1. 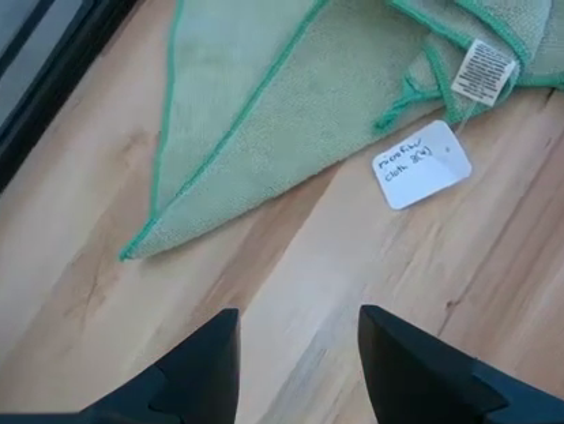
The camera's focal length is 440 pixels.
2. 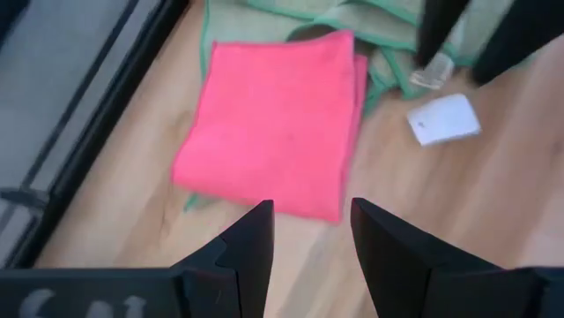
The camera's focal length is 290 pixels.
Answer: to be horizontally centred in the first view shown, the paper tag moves left.
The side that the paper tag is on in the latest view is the right.
